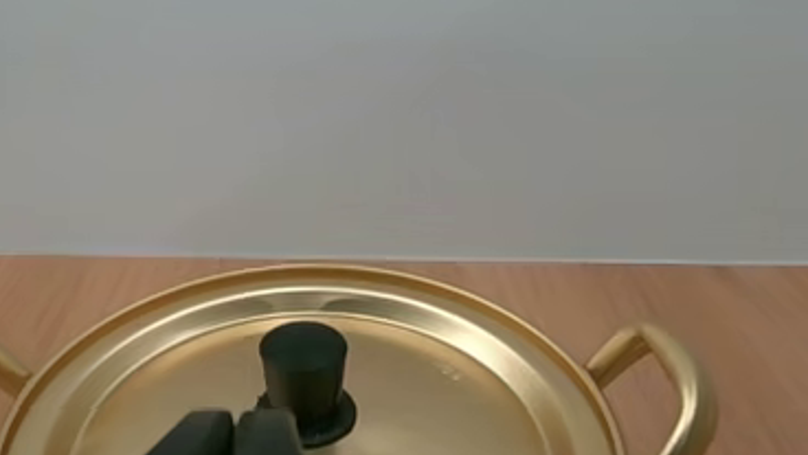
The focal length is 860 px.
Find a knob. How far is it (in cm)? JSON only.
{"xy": [301, 374], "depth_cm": 21.3}
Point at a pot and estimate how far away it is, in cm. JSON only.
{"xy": [690, 416], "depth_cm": 20.8}
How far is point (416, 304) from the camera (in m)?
0.286
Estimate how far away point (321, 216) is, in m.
0.434
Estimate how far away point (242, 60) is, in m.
0.391
